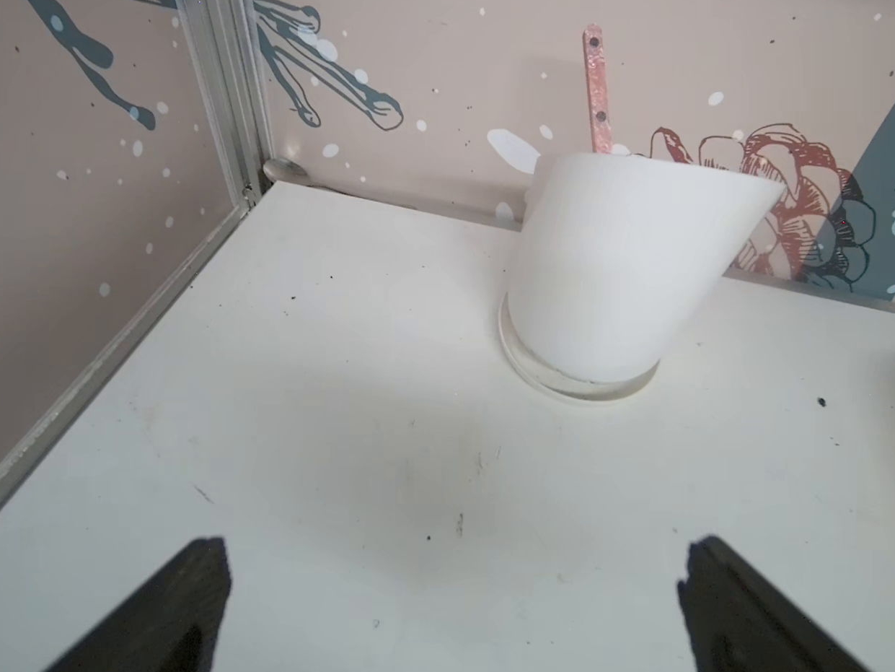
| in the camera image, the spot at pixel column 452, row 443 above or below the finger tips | above |
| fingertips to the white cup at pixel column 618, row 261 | 7.3 inches |
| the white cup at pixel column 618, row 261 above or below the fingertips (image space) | above |
